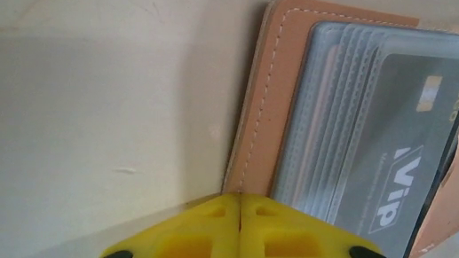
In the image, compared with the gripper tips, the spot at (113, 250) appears lower.
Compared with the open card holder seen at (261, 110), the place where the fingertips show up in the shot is lower.
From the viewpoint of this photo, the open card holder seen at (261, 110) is 3 inches away.
